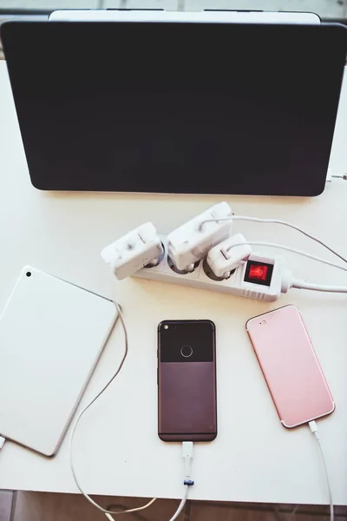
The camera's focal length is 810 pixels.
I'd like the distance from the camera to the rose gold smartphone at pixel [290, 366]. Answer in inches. 38.0 inches.
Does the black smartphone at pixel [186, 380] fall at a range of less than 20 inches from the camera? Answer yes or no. No.
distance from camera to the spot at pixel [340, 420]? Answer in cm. 95.0 centimetres.
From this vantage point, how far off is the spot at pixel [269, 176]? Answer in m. 1.018 metres.
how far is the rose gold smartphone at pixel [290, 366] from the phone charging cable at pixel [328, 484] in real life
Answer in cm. 14.0 centimetres.
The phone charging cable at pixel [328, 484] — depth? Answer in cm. 93.0 centimetres.
